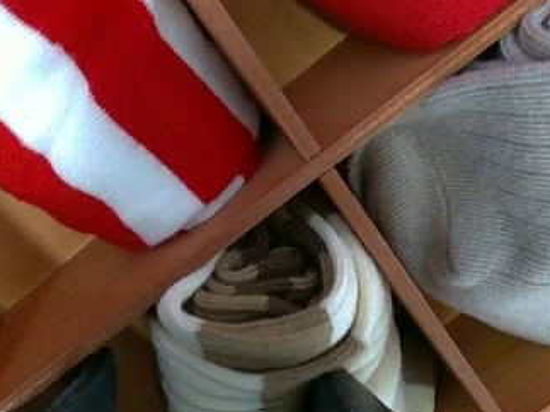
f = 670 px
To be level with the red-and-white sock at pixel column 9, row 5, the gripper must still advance 15 mm.
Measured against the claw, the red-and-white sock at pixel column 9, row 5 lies left.
